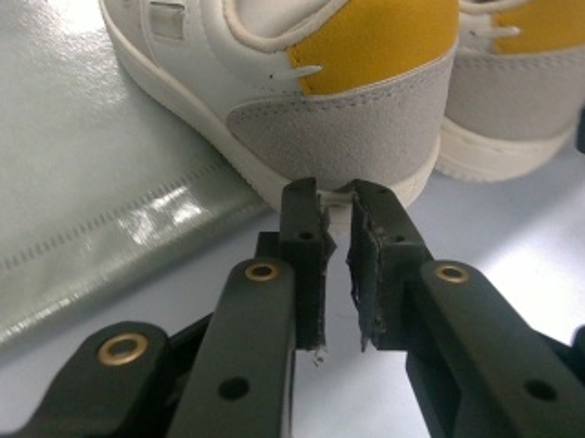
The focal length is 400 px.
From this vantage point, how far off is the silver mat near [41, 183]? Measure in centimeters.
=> approximately 14.0 centimeters
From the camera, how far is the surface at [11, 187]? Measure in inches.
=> approximately 5.4 inches
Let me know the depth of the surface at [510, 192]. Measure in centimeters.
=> approximately 16.1 centimeters
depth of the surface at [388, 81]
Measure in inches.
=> approximately 3.1 inches
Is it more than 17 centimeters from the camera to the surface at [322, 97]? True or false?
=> false
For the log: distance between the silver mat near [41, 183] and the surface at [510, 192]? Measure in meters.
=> approximately 0.179 meters
